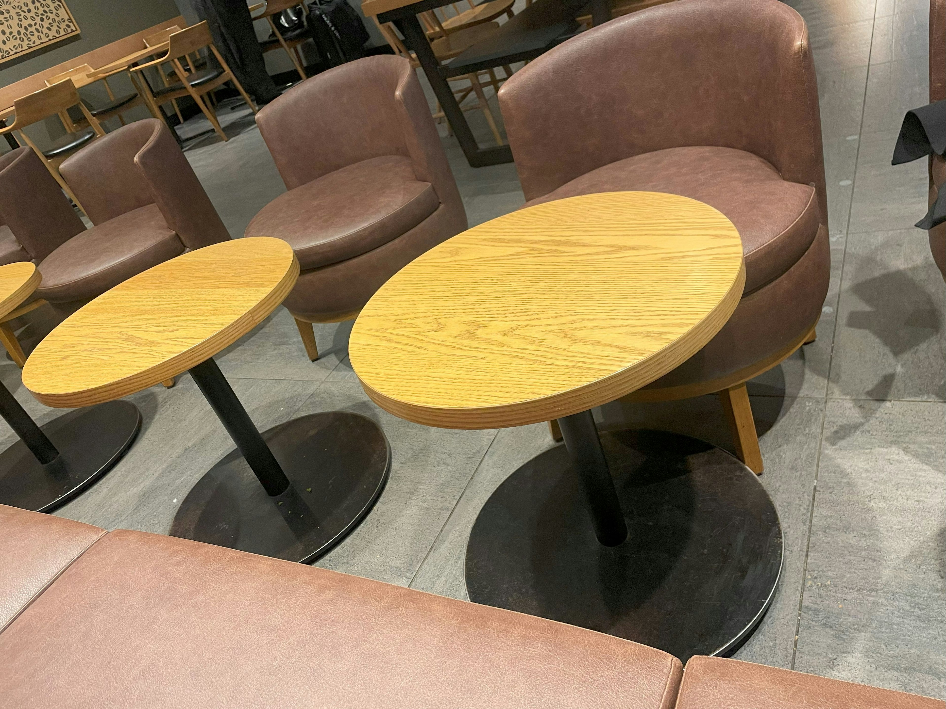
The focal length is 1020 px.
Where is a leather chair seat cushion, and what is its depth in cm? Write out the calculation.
Pixel: (722, 189)
Edge pixels: (532, 201), (816, 229)
Span in the image = sqrt((816 - 532)^2 + (229 - 201)^2) = 285 px
Actual span: about 49.2 cm
Distance from the camera = focal length * actual span / span in the image = 1020 * 49.2 / 285 = 176.1 cm
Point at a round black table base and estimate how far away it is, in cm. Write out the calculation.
Pixel: (662, 552)
Edge pixels: (469, 541), (781, 552)
Span in the image = sqrt((781 - 469)^2 + (552 - 541)^2) = 312 px
Actual span: about 52.6 cm
Distance from the camera = focal length * actual span / span in the image = 1020 * 52.6 / 312 = 172.0 cm
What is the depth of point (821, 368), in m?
1.975
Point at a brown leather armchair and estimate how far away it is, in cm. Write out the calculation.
Pixel: (354, 186)
Edge pixels: (317, 356), (374, 59)
Span in the image = sqrt((374 - 317)^2 + (356 - 59)^2) = 302 px
Actual span: about 70.6 cm
Distance from the camera = focal length * actual span / span in the image = 1020 * 70.6 / 302 = 238.5 cm
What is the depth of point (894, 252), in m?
2.212
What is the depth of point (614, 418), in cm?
205.6
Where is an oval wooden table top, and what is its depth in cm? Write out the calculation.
Pixel: (549, 311)
Edge pixels: (357, 371), (740, 249)
Span in the image = sqrt((740 - 357)^2 + (371 - 249)^2) = 402 px
Actual span: about 55.8 cm
Distance from the camera = focal length * actual span / span in the image = 1020 * 55.8 / 402 = 141.6 cm
